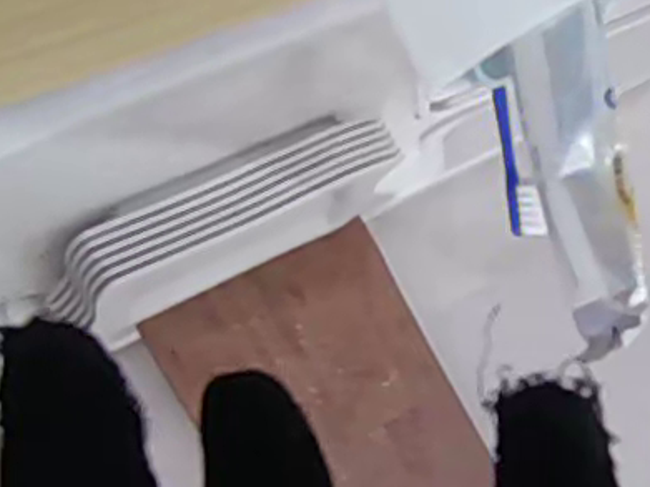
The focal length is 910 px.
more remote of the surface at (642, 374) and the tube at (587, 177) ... The surface at (642, 374)
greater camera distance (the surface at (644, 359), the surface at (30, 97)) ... The surface at (644, 359)
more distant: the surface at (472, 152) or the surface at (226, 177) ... The surface at (472, 152)
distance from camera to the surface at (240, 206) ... 570mm
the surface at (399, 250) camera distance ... 647mm
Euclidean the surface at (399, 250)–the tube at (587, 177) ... 346mm
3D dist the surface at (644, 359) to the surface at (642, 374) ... 12mm
